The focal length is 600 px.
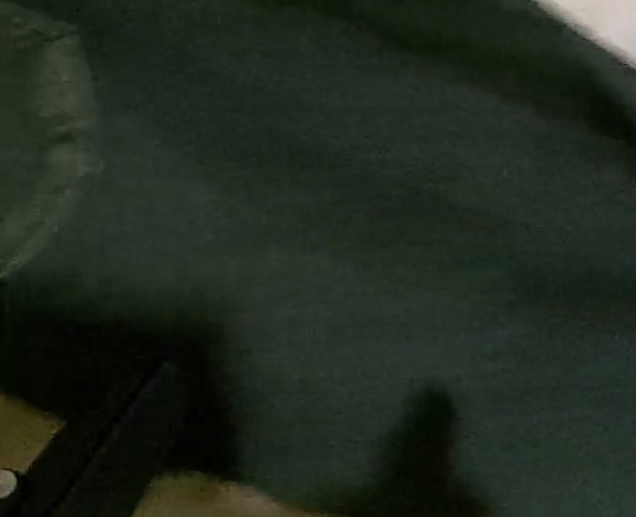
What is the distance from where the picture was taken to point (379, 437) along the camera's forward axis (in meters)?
0.153

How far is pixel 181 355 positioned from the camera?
0.153 m

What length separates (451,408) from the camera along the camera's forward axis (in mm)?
153

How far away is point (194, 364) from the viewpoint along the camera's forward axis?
0.503 ft

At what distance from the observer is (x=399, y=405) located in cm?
15.3

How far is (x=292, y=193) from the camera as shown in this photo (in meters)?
0.154

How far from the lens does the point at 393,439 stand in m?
0.152

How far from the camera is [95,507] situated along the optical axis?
0.081 meters
